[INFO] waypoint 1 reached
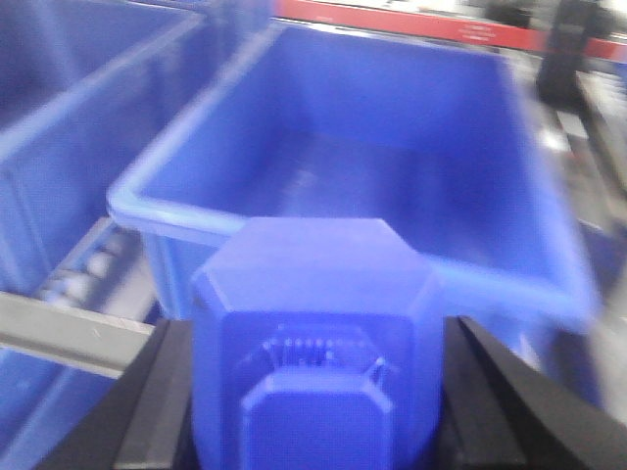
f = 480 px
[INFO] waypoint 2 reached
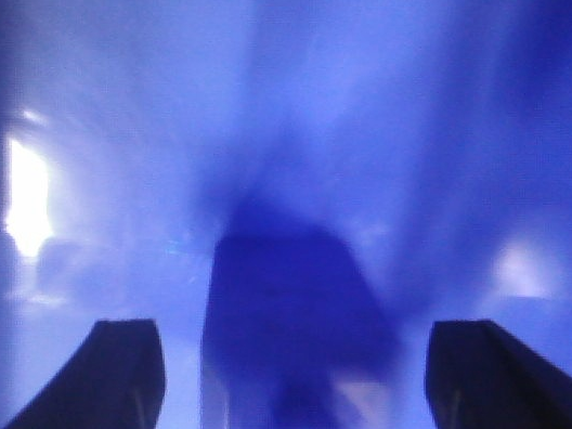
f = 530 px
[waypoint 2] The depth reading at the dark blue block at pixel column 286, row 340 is 4 inches.
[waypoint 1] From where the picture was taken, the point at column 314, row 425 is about 3 inches away.
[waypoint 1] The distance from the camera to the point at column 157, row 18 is 31 inches.
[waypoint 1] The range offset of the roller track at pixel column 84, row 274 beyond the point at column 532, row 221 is 5 inches.
